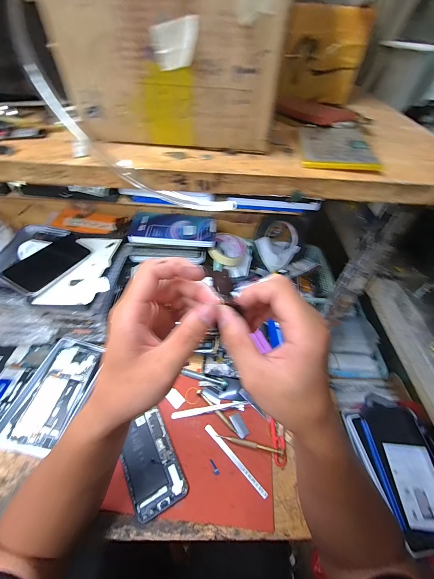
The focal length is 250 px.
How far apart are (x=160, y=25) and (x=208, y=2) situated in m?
0.035

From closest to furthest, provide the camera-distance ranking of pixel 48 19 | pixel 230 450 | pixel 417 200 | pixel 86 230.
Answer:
pixel 48 19
pixel 417 200
pixel 230 450
pixel 86 230

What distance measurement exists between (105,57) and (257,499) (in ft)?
1.730

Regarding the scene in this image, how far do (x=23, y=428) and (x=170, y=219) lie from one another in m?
0.464

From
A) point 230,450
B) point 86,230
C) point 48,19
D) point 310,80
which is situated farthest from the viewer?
point 86,230

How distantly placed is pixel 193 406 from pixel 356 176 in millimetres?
413

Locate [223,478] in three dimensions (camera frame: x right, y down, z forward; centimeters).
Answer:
(1.0, 28.5, 38.2)

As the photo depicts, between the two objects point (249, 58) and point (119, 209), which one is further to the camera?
point (119, 209)

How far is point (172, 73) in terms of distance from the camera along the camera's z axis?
18.8 cm

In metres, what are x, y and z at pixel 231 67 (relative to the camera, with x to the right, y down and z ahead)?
(0.011, -0.160, 0.183)

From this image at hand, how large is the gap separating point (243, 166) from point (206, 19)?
0.092 m

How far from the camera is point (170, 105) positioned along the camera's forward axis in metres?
0.204

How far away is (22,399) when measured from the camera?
0.410m

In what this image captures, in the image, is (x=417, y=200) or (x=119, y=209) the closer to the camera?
(x=417, y=200)

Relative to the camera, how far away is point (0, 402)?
412 mm

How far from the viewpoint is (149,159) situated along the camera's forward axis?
0.213 m

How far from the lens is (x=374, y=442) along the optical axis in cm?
41.3

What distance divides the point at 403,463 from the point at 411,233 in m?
0.355

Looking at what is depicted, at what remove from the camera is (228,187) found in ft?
0.699

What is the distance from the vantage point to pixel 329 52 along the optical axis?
31.1 centimetres

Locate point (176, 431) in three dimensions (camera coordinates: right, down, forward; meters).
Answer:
(-0.067, 0.236, 0.420)

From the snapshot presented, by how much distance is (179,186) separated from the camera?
21.3cm

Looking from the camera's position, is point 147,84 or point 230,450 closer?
point 147,84
